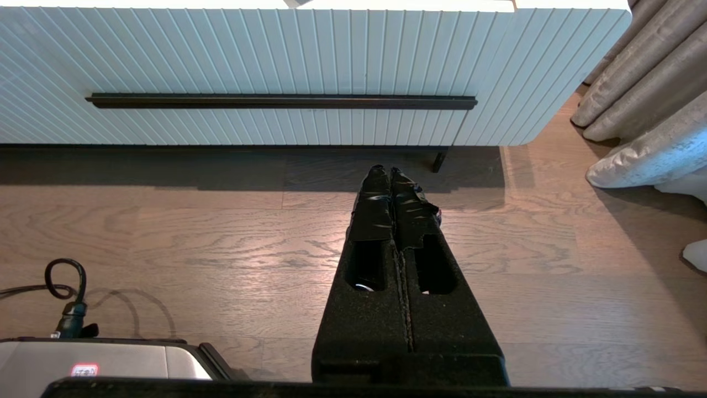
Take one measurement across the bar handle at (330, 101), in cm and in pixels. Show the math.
Real size ≈ 59.7 cm
Edge pixels: (86, 100), (476, 102)
Size in the image = √((476 − 86)² + (102 − 100)²) = 390 px
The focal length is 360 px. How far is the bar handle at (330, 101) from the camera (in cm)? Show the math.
Depth = focal length × real size ÷ size in the image = 360 × 59.7 ÷ 390 = 55.1 cm
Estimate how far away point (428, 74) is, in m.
0.505
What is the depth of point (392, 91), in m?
0.537
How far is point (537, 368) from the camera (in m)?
0.635
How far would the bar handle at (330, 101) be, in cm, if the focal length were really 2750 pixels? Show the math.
Depth = focal length × real size ÷ size in the image = 2750 × 59.7 ÷ 390 = 421.0 cm
